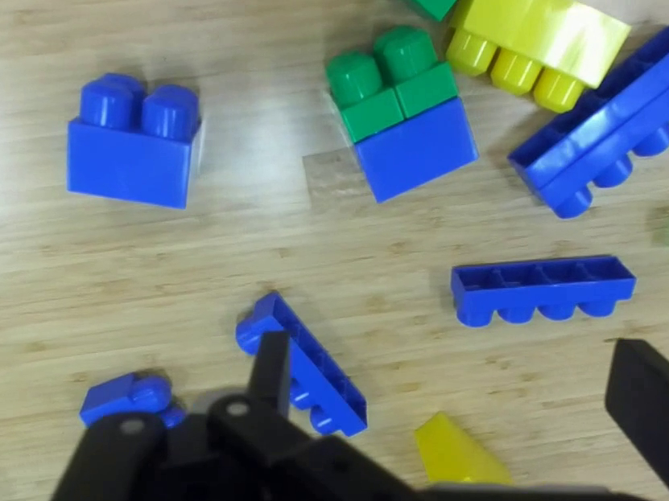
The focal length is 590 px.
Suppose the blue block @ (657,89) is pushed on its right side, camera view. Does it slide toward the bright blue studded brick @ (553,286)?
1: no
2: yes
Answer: 2
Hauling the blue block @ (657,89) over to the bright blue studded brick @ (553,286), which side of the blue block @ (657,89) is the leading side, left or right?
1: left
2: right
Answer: 1
